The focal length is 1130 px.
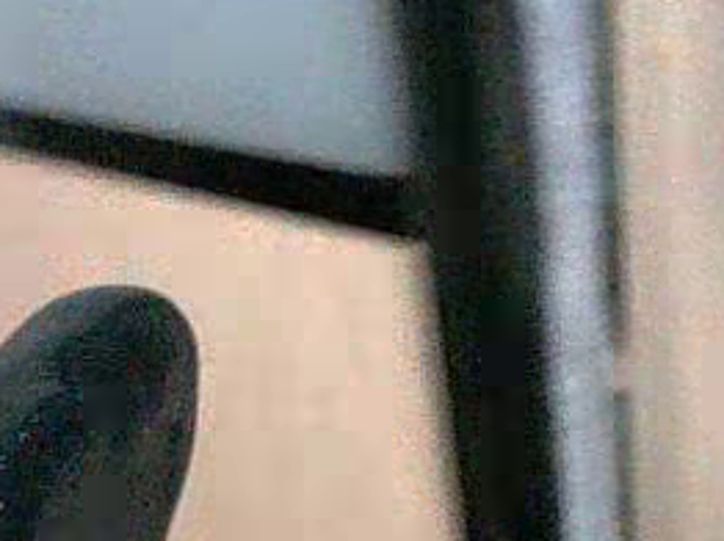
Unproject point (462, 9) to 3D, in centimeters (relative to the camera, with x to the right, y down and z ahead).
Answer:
(2.4, -6.1, 26.4)

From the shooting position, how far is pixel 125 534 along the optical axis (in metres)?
0.085

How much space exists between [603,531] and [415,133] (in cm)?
14.3

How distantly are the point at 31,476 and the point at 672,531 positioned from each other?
0.468 meters

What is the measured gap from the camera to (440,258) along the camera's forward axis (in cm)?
30.2

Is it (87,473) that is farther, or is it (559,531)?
(559,531)

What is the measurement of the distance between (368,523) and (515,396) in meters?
0.103

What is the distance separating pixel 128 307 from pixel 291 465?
319 mm

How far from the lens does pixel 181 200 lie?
14.82 inches

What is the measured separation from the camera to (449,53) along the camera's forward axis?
0.888 feet

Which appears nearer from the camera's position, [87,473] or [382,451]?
[87,473]

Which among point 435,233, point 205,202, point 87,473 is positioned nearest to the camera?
point 87,473

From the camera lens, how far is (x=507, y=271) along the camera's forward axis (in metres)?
0.295

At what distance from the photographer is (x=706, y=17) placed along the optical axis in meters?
0.419

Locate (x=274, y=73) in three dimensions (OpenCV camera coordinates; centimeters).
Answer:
(-2.4, -5.5, 32.2)

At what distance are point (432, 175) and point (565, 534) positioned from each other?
0.390ft

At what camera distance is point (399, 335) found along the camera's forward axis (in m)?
0.338

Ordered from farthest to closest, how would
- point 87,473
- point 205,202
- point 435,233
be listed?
1. point 205,202
2. point 435,233
3. point 87,473

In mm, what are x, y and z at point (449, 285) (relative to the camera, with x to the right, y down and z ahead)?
(24, 4, 305)

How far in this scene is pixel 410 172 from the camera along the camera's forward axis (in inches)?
11.58

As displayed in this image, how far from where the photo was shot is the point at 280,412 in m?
0.397

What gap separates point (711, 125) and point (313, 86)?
0.650ft
